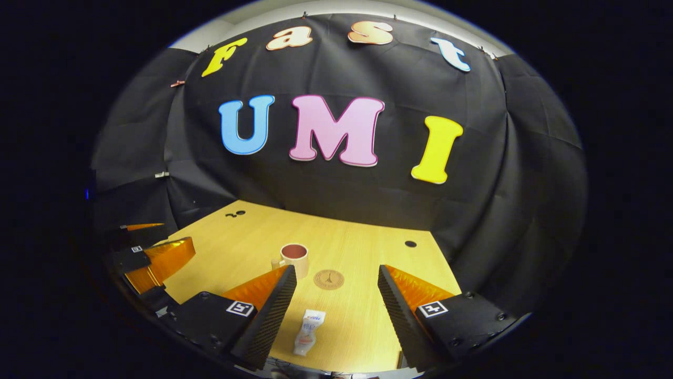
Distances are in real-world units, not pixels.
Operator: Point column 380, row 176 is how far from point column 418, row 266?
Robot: 41.9 centimeters
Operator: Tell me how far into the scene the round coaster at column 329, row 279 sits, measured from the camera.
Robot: 42.5 centimeters
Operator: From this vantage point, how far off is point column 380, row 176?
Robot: 66.6 centimeters
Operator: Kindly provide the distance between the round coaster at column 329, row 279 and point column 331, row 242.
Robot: 20.9 centimeters
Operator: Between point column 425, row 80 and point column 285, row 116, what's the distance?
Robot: 58.9 centimeters
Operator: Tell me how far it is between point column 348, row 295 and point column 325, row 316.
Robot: 9.5 centimeters
